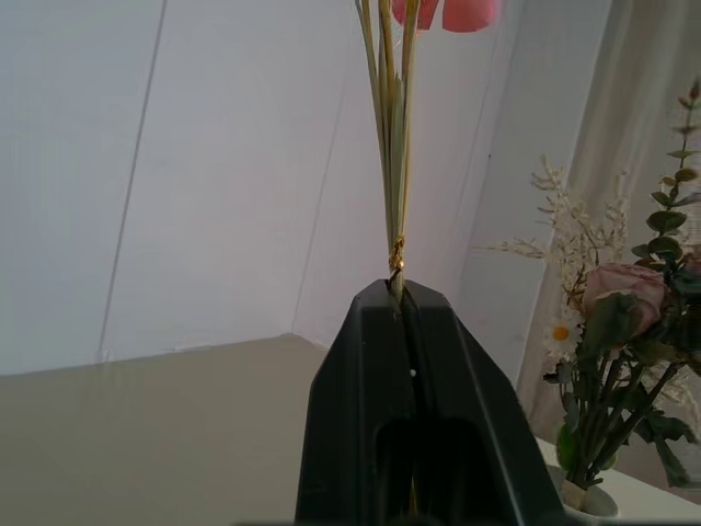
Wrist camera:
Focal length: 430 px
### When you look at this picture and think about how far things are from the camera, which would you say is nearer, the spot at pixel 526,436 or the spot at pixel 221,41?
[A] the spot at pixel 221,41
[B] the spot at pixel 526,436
[B] the spot at pixel 526,436

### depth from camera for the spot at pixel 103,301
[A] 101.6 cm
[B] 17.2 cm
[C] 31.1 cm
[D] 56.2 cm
[D] 56.2 cm

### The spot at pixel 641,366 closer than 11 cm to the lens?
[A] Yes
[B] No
[B] No

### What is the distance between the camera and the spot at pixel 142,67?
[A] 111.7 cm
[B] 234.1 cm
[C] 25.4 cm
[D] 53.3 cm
[D] 53.3 cm

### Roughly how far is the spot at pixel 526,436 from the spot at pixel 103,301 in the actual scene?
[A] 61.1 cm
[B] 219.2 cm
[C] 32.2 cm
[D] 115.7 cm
[A] 61.1 cm

